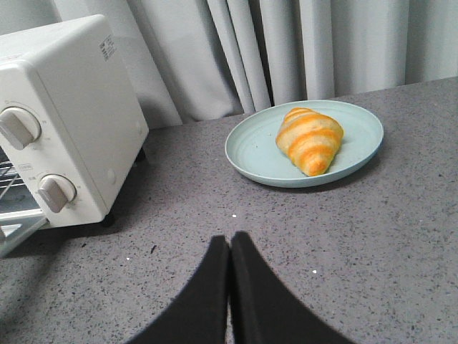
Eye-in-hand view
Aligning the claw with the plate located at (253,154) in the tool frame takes 3.5 centimetres right and 8.5 centimetres down.
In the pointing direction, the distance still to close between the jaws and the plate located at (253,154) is 35.5 centimetres.
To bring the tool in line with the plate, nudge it right.
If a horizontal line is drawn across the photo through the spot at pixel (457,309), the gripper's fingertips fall above it.
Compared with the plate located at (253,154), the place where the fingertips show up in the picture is lower.
